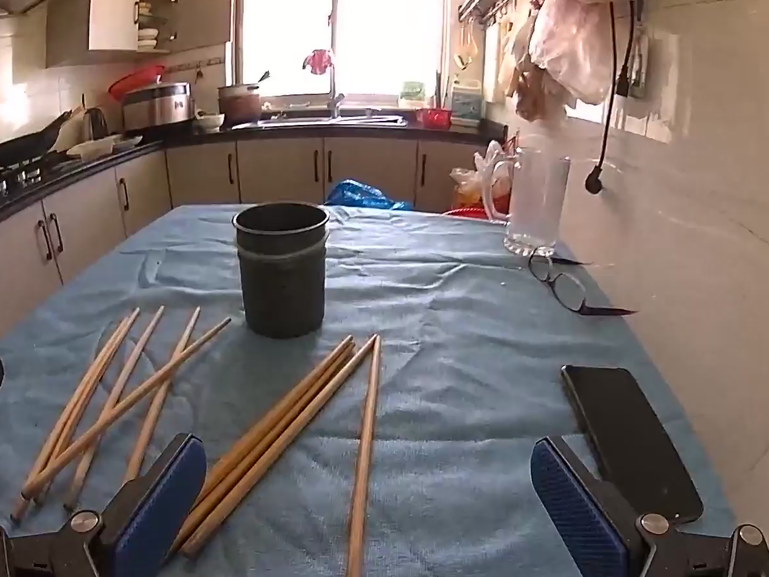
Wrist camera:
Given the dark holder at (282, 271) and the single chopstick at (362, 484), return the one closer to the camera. The single chopstick.
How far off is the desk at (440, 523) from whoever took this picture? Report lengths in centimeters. Roughly 20.0 centimeters.
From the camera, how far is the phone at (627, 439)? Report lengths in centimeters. Roughly 23.7 centimeters.
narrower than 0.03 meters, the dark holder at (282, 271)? No.
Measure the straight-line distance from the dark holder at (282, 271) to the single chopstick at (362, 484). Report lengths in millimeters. Roughly 176 millimeters.
